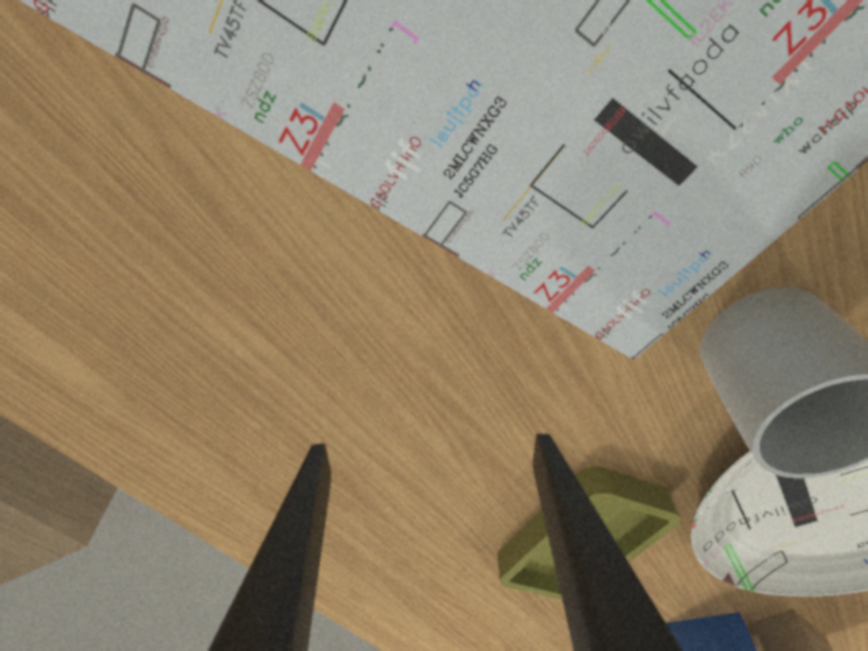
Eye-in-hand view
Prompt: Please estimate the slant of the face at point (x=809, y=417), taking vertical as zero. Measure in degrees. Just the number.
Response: 1

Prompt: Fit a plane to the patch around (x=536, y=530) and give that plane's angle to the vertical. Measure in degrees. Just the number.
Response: 0

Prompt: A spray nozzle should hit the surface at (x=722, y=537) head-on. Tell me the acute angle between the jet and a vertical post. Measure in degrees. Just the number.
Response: 22

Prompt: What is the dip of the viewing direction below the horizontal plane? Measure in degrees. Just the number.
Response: 52

